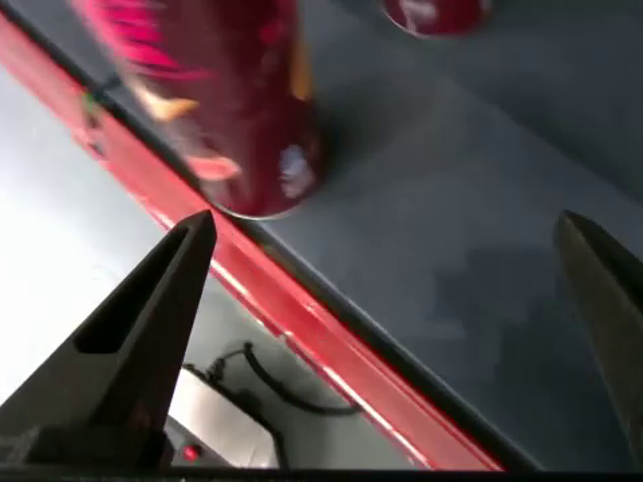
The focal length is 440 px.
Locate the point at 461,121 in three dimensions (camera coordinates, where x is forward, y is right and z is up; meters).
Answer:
(0.229, 0.075, 0.064)

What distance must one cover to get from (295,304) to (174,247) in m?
0.111

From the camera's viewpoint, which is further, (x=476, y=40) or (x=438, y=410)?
(x=476, y=40)

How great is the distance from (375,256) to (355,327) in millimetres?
35

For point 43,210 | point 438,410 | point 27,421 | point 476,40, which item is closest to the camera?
point 27,421

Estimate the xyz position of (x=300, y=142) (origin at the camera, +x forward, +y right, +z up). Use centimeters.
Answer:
(18.2, -0.8, 4.1)

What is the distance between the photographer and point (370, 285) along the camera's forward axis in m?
0.203

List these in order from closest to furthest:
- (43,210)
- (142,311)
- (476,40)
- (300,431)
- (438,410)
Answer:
1. (142,311)
2. (438,410)
3. (476,40)
4. (300,431)
5. (43,210)

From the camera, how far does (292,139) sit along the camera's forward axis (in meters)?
0.177

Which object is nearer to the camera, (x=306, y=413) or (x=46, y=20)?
(x=46, y=20)

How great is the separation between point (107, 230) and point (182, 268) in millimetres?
1205

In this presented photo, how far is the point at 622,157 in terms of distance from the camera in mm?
214

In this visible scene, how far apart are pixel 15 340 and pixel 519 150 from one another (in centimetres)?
128.1

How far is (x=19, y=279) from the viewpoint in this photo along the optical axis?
3.847 ft

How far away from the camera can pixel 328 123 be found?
0.236 meters

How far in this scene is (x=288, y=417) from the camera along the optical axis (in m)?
1.012

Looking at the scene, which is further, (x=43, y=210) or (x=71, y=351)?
(x=43, y=210)

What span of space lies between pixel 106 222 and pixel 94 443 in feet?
4.099

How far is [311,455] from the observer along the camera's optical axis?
38.64 inches

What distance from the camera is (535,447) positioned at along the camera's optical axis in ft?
0.572

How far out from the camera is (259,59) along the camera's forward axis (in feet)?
0.434

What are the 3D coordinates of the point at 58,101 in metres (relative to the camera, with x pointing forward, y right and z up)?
(0.288, -0.167, 0.089)

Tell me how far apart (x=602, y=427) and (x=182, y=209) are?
228 mm
